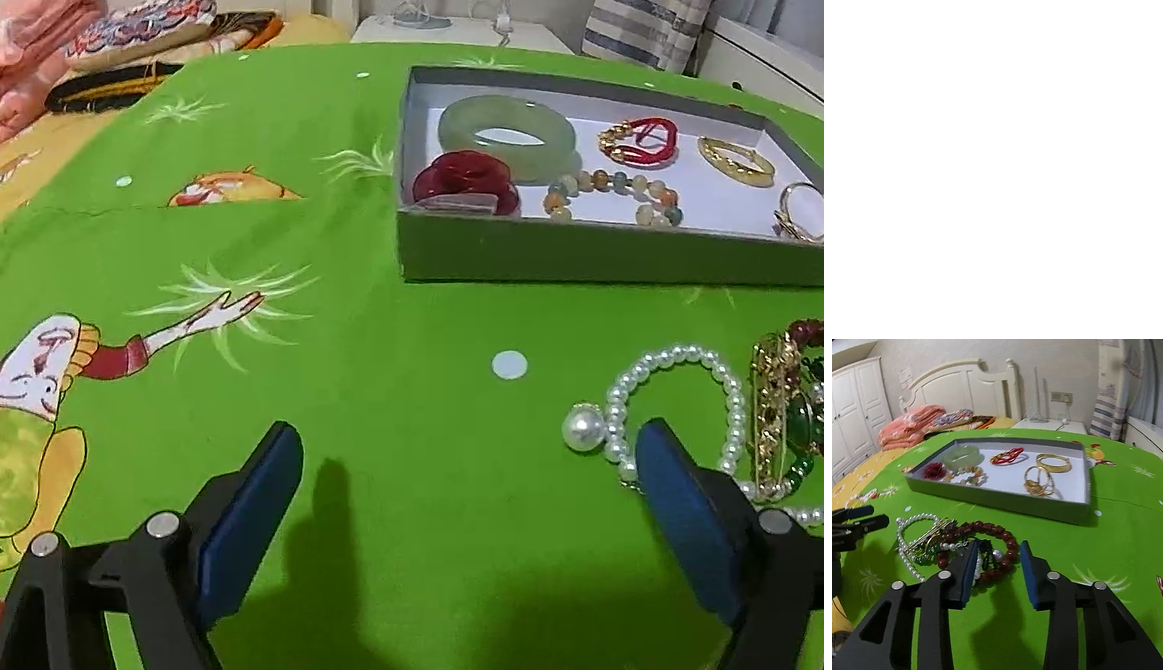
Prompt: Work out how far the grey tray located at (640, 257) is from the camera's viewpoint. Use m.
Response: It's roughly 0.174 m from the lens.

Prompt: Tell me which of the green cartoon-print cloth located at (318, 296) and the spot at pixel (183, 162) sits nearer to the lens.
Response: That would be the green cartoon-print cloth located at (318, 296).

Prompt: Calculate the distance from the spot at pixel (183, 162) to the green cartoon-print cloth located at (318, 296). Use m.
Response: About 0.152 m, straight-line.

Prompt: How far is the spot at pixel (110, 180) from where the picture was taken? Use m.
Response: It's 0.238 m away.

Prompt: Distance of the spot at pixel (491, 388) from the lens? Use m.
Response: 0.154 m or so.

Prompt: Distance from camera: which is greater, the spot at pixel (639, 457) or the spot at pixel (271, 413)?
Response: The spot at pixel (271, 413) is further.

